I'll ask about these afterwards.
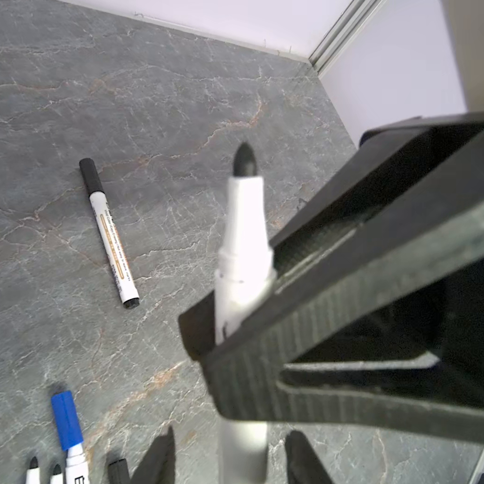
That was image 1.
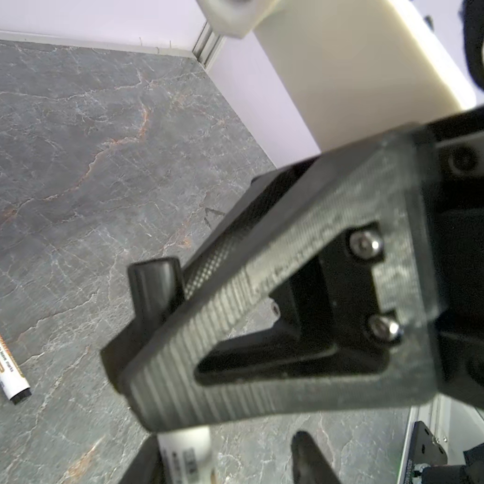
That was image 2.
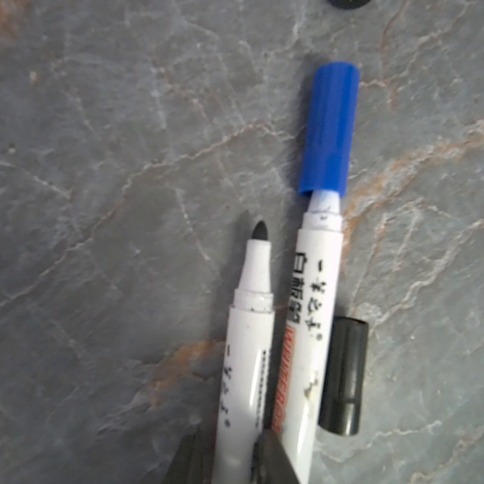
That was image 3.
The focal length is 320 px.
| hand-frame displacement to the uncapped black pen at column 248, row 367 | Right by 0.008 metres, up by 0.024 metres, forward by 0.009 metres |
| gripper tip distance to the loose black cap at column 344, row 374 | 0.045 metres |
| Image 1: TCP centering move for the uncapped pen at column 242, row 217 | Right by 0.005 metres, up by 0.069 metres |
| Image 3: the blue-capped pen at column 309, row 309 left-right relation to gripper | Right |
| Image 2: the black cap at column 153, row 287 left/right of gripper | Left |
